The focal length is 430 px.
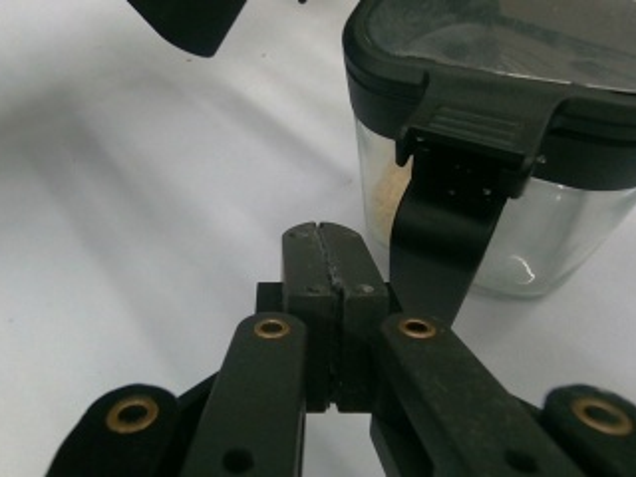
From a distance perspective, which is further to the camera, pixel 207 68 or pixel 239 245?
pixel 207 68

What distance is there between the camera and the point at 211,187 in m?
0.20

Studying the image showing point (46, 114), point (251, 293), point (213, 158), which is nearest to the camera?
point (251, 293)

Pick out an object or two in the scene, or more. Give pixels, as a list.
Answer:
- jar (559,197)

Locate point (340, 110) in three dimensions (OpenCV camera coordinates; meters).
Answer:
(0.010, -0.060, 0.205)

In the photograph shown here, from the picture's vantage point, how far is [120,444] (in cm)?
4.9

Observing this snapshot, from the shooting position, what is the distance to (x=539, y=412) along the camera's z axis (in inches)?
2.39

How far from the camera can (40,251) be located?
0.20m

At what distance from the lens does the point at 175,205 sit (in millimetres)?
194

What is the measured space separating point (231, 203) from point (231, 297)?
44mm

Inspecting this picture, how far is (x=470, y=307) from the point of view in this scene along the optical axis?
0.496ft

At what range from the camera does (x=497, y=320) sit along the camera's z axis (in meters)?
0.15

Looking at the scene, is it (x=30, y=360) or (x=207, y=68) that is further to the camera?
(x=207, y=68)

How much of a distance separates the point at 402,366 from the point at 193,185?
158mm

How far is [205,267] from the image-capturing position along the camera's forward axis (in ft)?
0.58

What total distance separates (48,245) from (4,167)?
7.1 cm

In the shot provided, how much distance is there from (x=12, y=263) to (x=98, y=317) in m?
0.06

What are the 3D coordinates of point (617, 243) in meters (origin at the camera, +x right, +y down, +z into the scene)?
(0.100, 0.002, 0.154)
